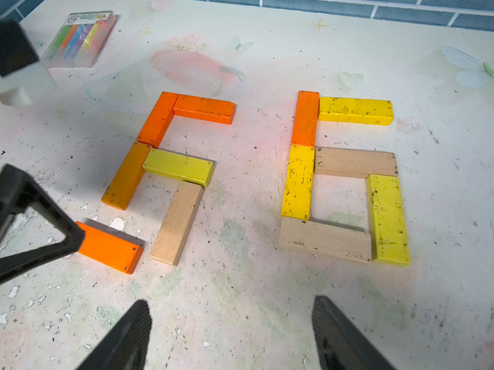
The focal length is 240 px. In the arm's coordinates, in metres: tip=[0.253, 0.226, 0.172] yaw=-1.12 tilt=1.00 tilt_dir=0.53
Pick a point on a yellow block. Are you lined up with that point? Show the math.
Yellow block: at (384, 196)
Spot straight below the gripper: (247, 316)
Error right in the picture: about 0.155 m
Error up in the picture: about 0.107 m
Picture right, in the arm's axes = (cos(yaw), sin(yaw)) = (cos(-1.12), sin(-1.12)) = (0.436, -0.900)
Picture up, in the arm's axes = (-sin(yaw), cos(yaw)) = (0.900, 0.436)
Move = error right * picture right + error up * picture up = 0.155 * (0.436, -0.900) + 0.107 * (0.900, 0.436) = (0.164, -0.093) m
New position = tip + move = (0.253, 0.226) + (0.164, -0.093) = (0.417, 0.133) m
Distance to move = sqrt(0.164^2 + (-0.093)^2) = 0.189 m
Lined up (within 0.02 m)? 0.189 >= 0.02, so no
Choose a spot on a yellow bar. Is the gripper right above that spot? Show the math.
Yellow bar: at (302, 153)
Spot straight below the gripper: (247, 316)
Error right in the picture: about 0.077 m
Error up in the picture: about 0.163 m
Picture right, in the arm's axes = (cos(yaw), sin(yaw)) = (cos(-1.12), sin(-1.12)) = (0.436, -0.900)
Picture up, in the arm's axes = (-sin(yaw), cos(yaw)) = (0.900, 0.436)
Move = error right * picture right + error up * picture up = 0.077 * (0.436, -0.900) + 0.163 * (0.900, 0.436) = (0.180, 0.002) m
New position = tip + move = (0.253, 0.226) + (0.180, 0.002) = (0.433, 0.228) m
Distance to move = sqrt(0.180^2 + 0.002^2) = 0.180 m
Lined up (within 0.02 m)? 0.180 >= 0.02, so no
